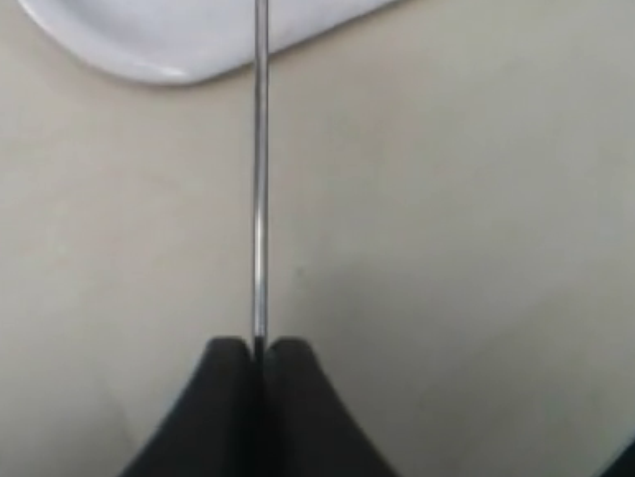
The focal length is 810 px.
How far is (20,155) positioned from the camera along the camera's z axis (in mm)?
149

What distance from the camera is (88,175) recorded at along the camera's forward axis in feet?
0.509

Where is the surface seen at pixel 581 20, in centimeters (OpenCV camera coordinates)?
(7.5, -6.2, 23.4)

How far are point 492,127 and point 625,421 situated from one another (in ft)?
0.269

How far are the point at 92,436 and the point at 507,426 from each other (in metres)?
0.099

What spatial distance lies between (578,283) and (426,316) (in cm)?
5.0

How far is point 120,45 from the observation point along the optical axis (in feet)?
0.510

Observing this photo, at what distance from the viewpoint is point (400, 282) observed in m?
0.190

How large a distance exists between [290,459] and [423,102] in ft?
0.434

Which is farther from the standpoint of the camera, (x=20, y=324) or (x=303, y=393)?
(x=20, y=324)

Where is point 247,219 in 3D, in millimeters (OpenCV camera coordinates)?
(-15, -4, 171)

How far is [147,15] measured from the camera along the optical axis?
0.165m

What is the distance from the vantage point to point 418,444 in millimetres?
186

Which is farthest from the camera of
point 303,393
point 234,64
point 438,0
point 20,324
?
point 438,0

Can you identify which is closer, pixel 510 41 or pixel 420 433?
pixel 420 433

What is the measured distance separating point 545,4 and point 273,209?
0.107 m

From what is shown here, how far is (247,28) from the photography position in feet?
0.575

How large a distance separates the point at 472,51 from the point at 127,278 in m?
0.111

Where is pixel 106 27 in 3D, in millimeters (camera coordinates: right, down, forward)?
(-42, -42, 157)

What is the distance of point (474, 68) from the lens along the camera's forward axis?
8.32 inches

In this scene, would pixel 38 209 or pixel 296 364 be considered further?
pixel 38 209

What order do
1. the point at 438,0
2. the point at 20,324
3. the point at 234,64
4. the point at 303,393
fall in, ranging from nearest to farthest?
the point at 303,393 → the point at 20,324 → the point at 234,64 → the point at 438,0

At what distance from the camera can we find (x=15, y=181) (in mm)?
148
